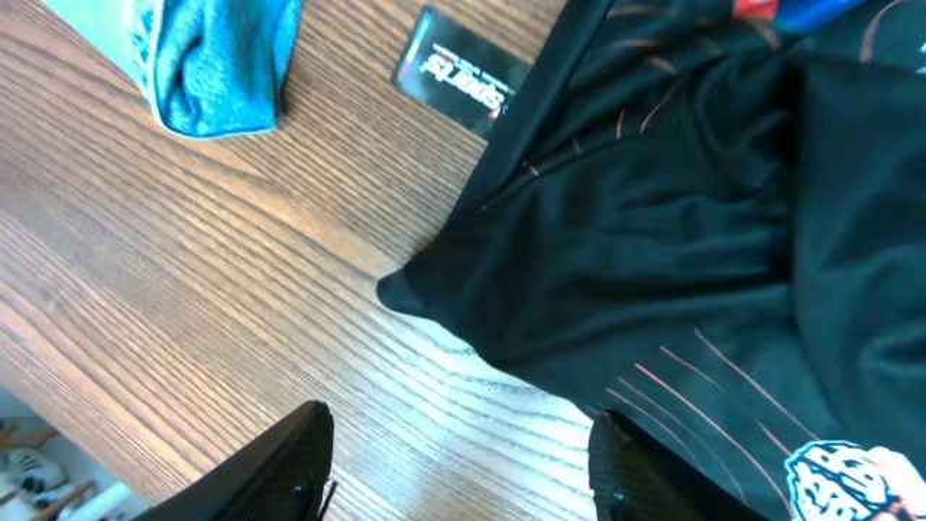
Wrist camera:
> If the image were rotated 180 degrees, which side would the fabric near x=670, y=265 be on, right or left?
Left
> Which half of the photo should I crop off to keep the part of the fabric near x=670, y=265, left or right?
Left
